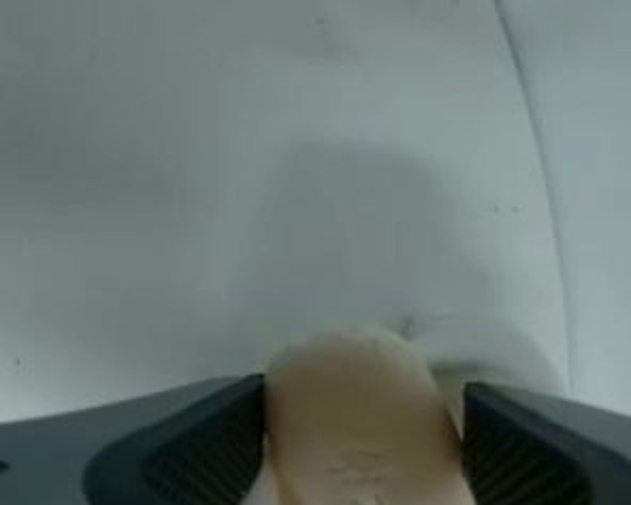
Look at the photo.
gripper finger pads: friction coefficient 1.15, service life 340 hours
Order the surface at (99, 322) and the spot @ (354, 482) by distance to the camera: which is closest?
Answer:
The spot @ (354, 482).
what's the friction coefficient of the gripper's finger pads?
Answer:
it's 1.15
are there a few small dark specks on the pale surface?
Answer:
yes, there are a few small dark specks on it.
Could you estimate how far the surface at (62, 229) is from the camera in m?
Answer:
0.149 m.
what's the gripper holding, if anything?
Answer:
it's holding a rounded, cream-colored object between its fingers.
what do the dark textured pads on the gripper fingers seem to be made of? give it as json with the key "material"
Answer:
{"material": "rubber"}
